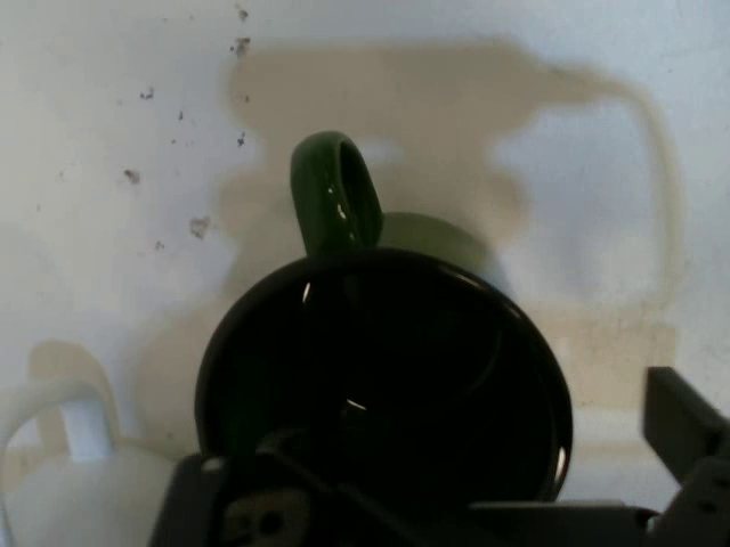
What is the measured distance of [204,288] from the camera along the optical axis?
24.4cm

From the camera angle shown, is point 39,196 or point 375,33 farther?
point 39,196

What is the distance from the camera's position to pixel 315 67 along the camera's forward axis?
21.8 centimetres

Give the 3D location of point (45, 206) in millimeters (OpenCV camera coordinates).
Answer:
(-112, -23, 243)

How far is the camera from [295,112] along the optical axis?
22.2cm

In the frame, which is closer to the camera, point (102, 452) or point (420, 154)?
point (420, 154)

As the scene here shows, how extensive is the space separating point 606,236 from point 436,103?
0.069 m

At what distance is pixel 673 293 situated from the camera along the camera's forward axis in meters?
0.223

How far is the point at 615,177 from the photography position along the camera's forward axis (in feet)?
0.706

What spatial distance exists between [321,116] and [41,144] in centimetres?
9.7

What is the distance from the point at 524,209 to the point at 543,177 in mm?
12

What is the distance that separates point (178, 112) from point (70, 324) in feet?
0.295

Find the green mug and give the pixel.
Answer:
(388, 388)

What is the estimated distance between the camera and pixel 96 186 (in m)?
0.238

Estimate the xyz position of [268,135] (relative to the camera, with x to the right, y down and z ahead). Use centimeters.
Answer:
(-3.2, -4.5, 22.6)

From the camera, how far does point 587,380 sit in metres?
0.235

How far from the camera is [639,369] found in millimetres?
232

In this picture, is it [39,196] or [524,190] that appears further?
[39,196]
